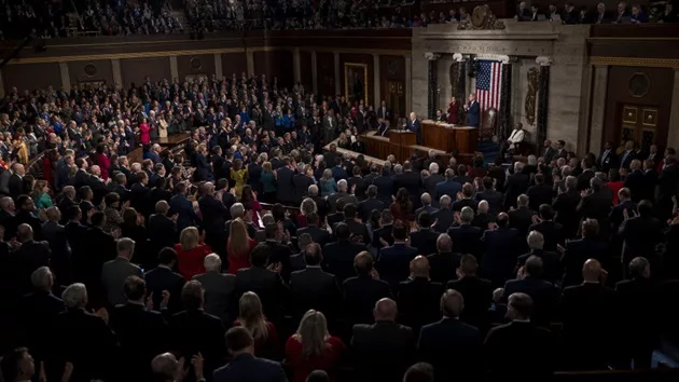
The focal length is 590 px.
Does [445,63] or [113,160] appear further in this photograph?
[445,63]

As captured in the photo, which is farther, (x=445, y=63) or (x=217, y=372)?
(x=445, y=63)

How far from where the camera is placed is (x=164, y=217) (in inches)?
324

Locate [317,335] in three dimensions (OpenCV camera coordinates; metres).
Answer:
(-0.16, 1.04, 4.27)

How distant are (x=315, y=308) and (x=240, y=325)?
1.17 meters

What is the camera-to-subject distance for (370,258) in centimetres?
547

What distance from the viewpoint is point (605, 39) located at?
574 inches

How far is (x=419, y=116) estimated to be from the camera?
21.7 metres

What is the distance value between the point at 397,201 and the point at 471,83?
11.5m

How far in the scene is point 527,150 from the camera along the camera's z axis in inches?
682

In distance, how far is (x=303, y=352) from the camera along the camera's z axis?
4359 millimetres

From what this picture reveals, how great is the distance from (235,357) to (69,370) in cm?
191

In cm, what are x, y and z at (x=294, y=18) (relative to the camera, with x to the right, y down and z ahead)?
(-219, -840, 2880)

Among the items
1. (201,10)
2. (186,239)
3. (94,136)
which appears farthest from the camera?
(201,10)

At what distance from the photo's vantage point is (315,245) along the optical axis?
18.5 feet

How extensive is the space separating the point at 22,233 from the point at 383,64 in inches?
716

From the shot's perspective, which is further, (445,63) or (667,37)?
(445,63)

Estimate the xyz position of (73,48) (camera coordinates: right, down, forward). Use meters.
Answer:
(-10.99, -5.91, 24.36)

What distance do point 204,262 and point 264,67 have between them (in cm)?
2473

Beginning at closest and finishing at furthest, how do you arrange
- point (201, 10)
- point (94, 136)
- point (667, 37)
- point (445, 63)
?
1. point (667, 37)
2. point (94, 136)
3. point (445, 63)
4. point (201, 10)

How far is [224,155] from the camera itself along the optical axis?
17.7m

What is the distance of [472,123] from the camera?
18.4 metres

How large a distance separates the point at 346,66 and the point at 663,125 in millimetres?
14410
